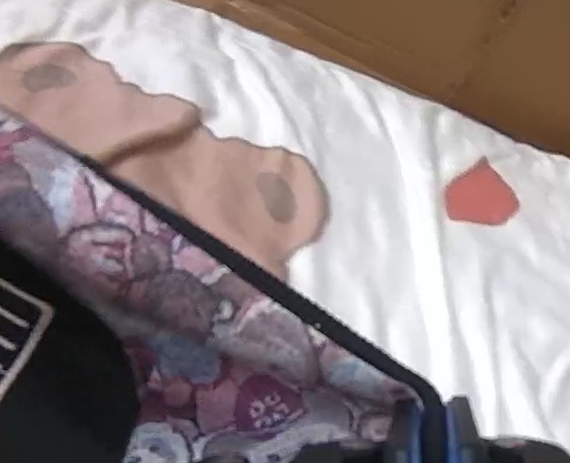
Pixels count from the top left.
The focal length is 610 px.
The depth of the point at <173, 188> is 0.297m.
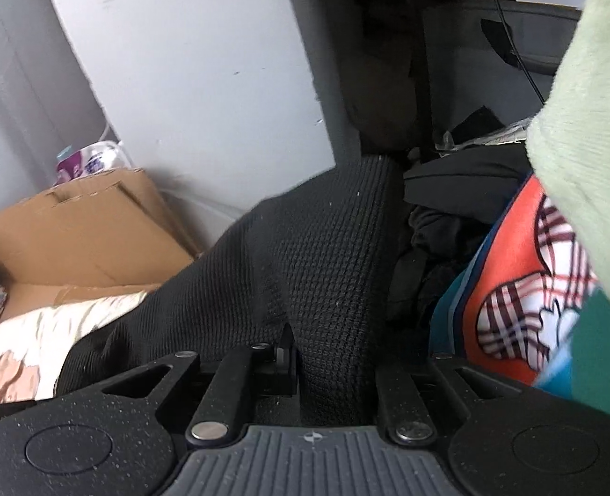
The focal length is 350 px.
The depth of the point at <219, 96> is 0.311m.
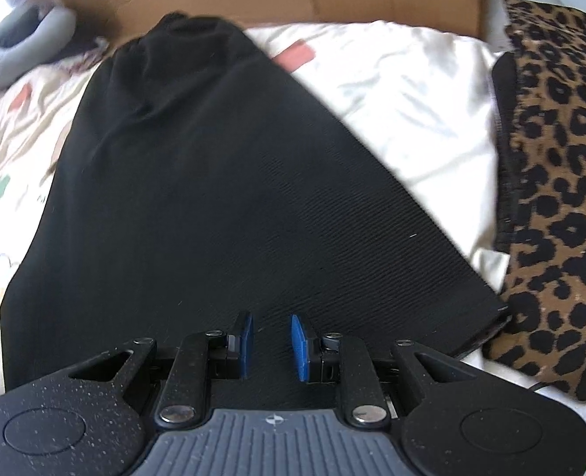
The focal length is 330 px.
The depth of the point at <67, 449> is 0.038m.
